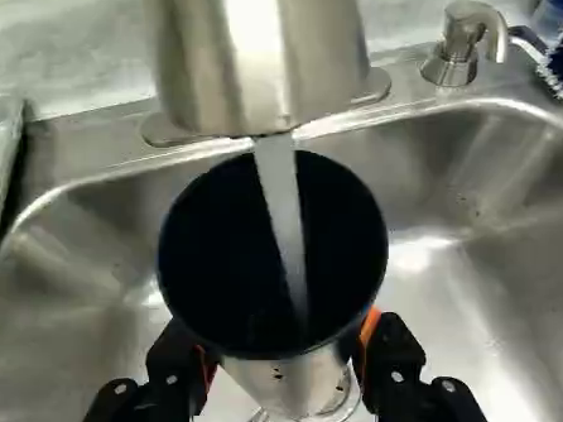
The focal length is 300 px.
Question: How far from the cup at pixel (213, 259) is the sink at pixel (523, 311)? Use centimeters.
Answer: 35.9 cm

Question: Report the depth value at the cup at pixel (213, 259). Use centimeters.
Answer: 13.2 cm

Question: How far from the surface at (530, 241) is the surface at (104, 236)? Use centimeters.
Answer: 45.6 cm

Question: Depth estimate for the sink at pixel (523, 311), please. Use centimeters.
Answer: 31.5 cm

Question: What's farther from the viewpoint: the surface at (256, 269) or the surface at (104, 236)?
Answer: The surface at (104, 236)

